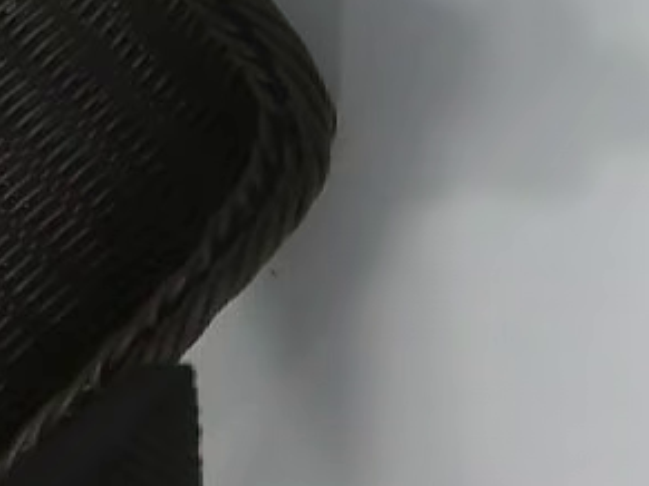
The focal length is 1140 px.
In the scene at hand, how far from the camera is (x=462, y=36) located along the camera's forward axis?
364 millimetres

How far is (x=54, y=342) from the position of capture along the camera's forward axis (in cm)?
40.5

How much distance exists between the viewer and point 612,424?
1.120 ft

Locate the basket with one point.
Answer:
(259, 117)

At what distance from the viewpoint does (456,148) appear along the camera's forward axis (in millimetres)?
363

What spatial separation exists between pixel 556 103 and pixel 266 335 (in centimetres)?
12.1

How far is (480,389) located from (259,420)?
7.4 cm

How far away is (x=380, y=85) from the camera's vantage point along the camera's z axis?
14.71 inches

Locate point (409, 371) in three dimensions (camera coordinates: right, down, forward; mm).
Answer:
(27, 41, 366)

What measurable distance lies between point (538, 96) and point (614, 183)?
37 mm

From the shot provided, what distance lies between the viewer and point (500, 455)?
35.4 cm

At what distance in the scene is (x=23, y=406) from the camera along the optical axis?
40.6 centimetres

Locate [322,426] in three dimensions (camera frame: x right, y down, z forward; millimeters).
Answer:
(0, 58, 375)

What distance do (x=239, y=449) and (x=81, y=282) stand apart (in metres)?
0.078

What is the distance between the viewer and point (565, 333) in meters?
0.348
